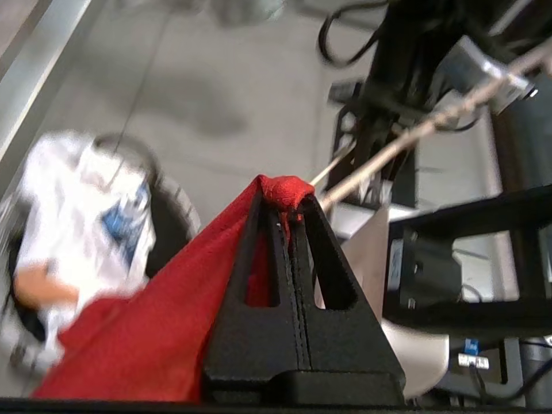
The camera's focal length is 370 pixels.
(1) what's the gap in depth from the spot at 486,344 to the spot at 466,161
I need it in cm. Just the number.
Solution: 89.4
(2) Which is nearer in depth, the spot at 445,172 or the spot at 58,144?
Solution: spot at 58,144
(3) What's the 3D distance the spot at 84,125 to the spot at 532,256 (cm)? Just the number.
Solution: 119.3
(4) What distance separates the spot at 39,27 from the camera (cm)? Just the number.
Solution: 99.2
